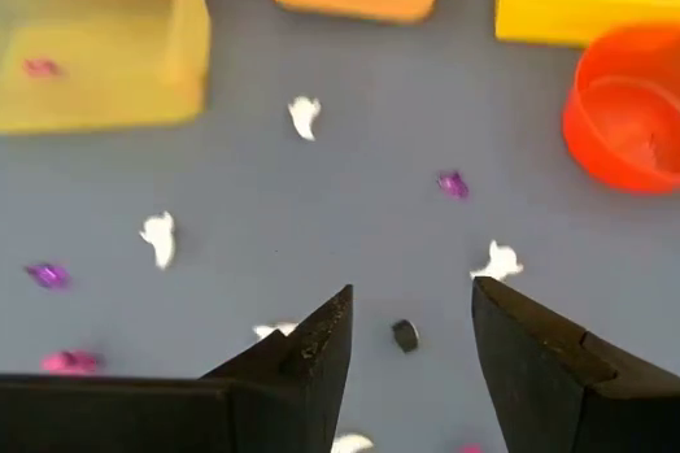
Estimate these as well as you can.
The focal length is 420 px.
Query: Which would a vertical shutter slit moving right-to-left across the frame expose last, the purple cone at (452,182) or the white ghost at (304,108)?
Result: the white ghost
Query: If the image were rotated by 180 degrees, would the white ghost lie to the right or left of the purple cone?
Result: right
